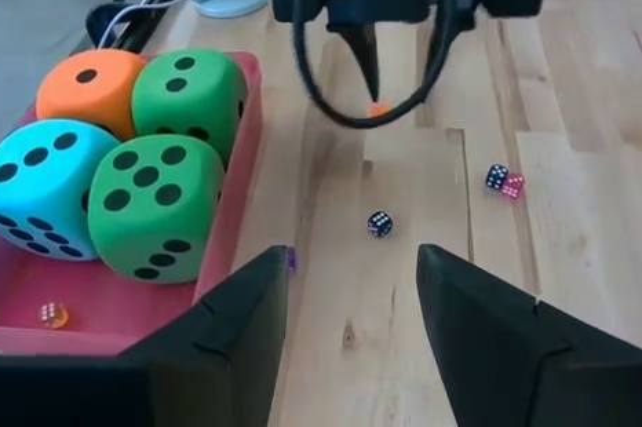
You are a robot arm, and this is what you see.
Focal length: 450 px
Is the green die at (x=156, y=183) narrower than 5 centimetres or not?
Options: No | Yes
No
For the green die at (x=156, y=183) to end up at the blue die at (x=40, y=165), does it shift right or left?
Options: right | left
left
